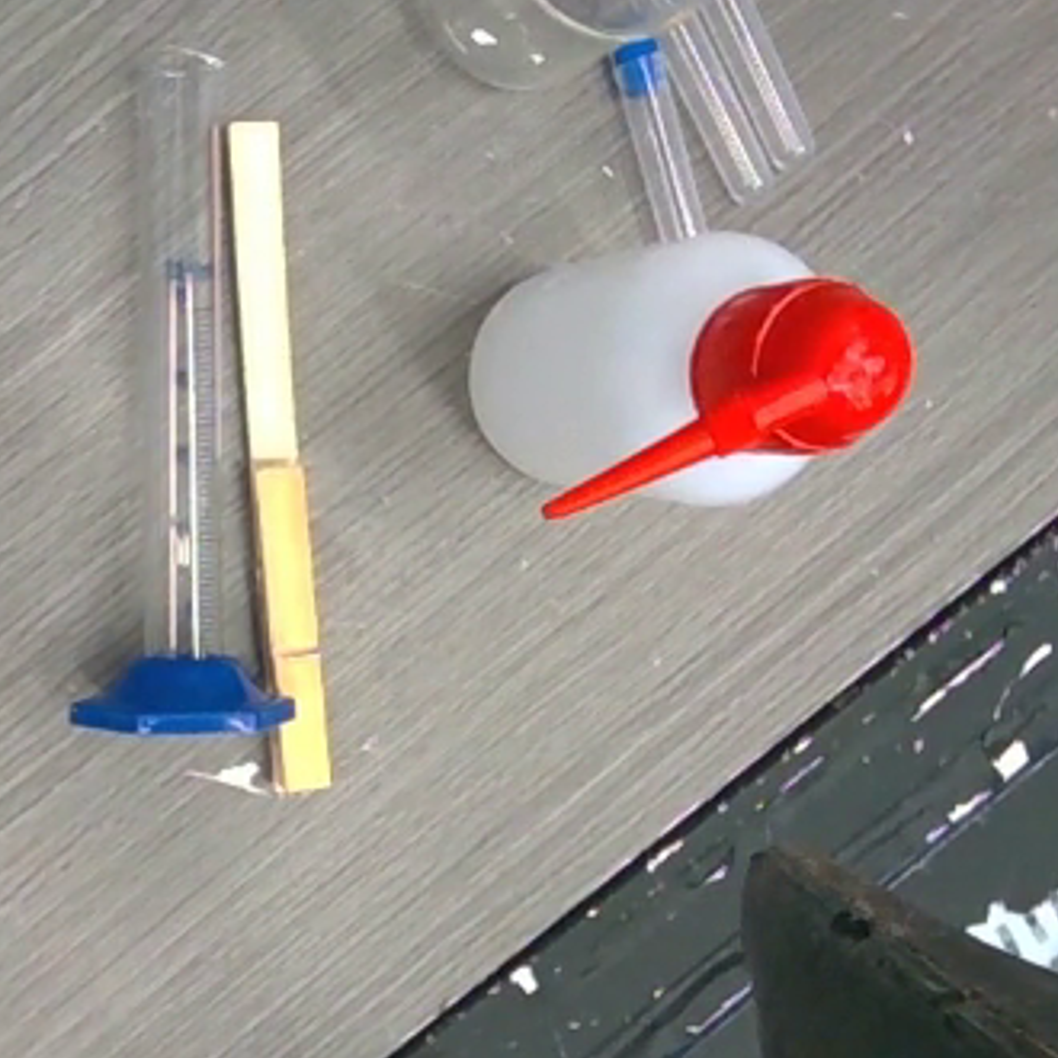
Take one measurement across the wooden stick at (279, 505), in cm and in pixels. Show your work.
Physical size ≈ 17.4 cm
Opposite edges: (248, 122), (303, 790)
Size in pixels = √((303 - 248)² + (790 - 122)²) = 670 px
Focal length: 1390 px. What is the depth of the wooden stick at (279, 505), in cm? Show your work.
Depth = focal length · physical size / size in pixels = 1390 · 17.4 / 670 = 36.1 cm
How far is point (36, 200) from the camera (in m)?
0.35
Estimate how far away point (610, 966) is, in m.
0.43
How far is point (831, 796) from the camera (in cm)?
43.9
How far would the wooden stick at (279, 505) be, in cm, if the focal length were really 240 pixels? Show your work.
Depth = focal length · physical size / size in pixels = 240 · 17.4 / 670 = 6.2 cm
